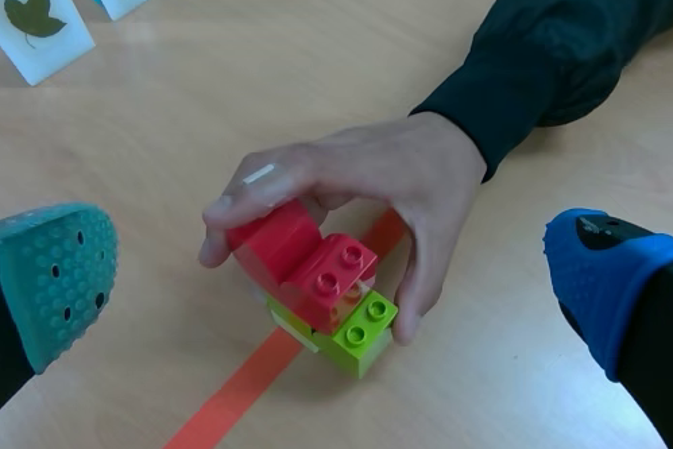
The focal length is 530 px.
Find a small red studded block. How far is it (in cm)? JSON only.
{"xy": [323, 291], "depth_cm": 22.4}
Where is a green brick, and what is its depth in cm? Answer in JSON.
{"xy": [362, 339], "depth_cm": 24.7}
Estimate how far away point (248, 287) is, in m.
0.32
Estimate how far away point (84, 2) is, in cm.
45.8
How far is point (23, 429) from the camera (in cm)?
28.0
